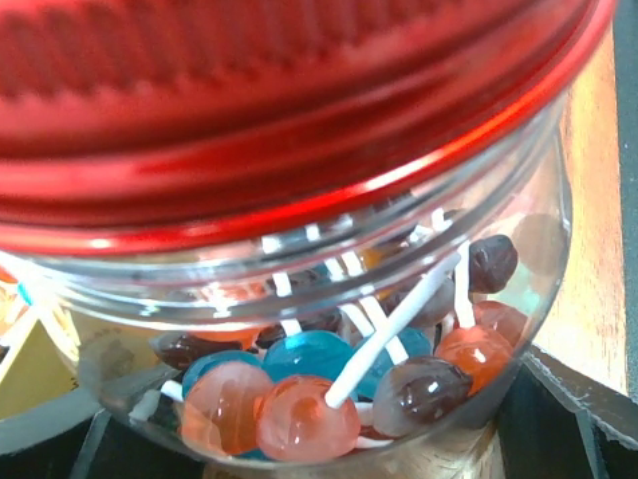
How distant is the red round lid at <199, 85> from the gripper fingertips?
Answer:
approx. 11.1 cm
